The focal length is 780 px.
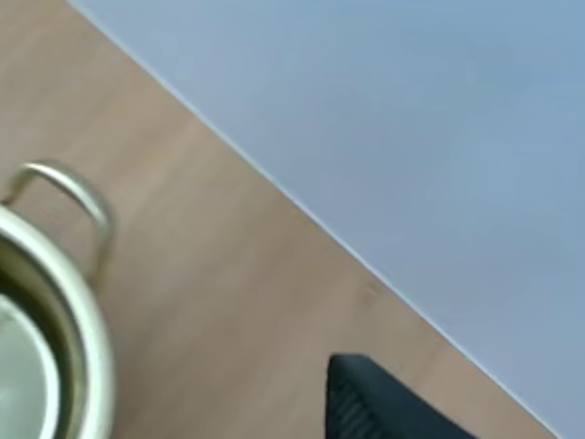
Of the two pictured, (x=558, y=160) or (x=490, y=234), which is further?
(x=490, y=234)

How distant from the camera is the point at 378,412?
96 millimetres

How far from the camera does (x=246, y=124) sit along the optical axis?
0.400 metres

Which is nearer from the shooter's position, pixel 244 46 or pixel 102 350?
pixel 102 350

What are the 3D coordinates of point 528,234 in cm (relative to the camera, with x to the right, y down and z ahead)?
(8.9, 0.5, 30.9)

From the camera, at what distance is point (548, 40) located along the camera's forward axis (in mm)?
230

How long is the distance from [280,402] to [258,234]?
0.087 m

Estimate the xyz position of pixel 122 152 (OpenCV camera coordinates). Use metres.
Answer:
(-0.092, -0.036, 0.411)

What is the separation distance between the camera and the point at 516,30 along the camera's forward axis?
0.773 feet

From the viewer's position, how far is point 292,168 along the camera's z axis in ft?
1.319

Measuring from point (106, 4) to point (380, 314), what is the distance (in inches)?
8.69

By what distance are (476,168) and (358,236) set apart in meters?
0.118

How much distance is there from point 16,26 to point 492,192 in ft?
0.905

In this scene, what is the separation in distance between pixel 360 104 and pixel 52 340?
17.0 centimetres

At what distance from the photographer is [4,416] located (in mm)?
345

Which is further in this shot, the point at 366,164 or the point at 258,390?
the point at 258,390

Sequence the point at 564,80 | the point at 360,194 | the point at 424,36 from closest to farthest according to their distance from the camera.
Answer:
the point at 564,80, the point at 424,36, the point at 360,194

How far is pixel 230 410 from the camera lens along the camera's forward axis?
0.385m

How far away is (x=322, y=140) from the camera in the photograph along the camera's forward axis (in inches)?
14.12

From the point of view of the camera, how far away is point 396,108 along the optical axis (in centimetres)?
30.4

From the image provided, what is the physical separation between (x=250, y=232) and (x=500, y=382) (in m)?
0.151

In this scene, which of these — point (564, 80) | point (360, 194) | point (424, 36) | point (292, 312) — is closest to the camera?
point (564, 80)

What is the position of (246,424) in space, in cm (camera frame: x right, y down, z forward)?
(-2.3, 10.0, 38.5)
